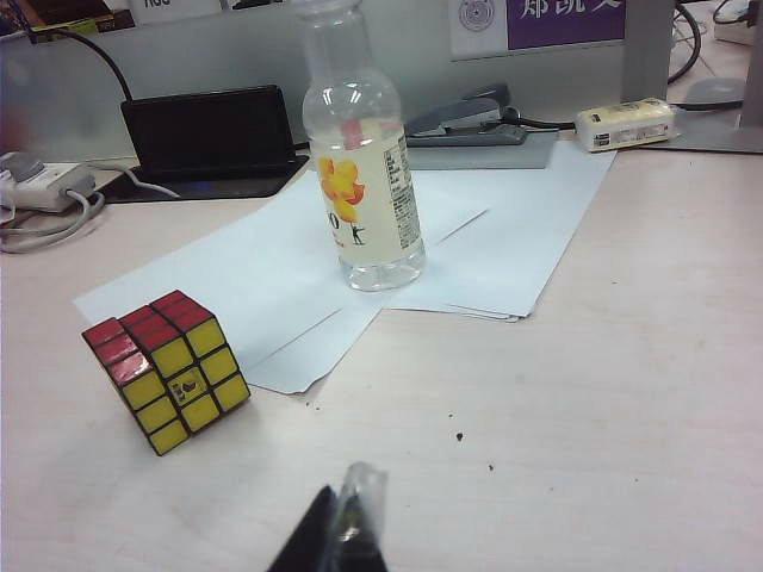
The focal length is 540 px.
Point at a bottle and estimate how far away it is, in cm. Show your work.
Position in the image: (351, 107)
Edge pixels: (311, 149), (403, 134)
Size in the image = sqrt((403 - 311)**2 + (149 - 134)**2) = 93 px
True size ~ 5.9 cm
Distance from the camera = focal length * true size / size in the image = 540 * 5.9 / 93 = 34.3 cm
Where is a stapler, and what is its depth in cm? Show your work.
Position in the image: (470, 122)
Edge pixels: (413, 119), (518, 113)
Size in the image = sqrt((518 - 413)**2 + (119 - 113)**2) = 105 px
True size ~ 11.5 cm
Distance from the camera = focal length * true size / size in the image = 540 * 11.5 / 105 = 59.1 cm
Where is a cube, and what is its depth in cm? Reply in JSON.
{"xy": [165, 354], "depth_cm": 27.8}
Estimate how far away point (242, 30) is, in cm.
64.2
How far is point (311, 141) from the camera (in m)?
0.34
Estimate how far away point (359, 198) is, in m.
0.35
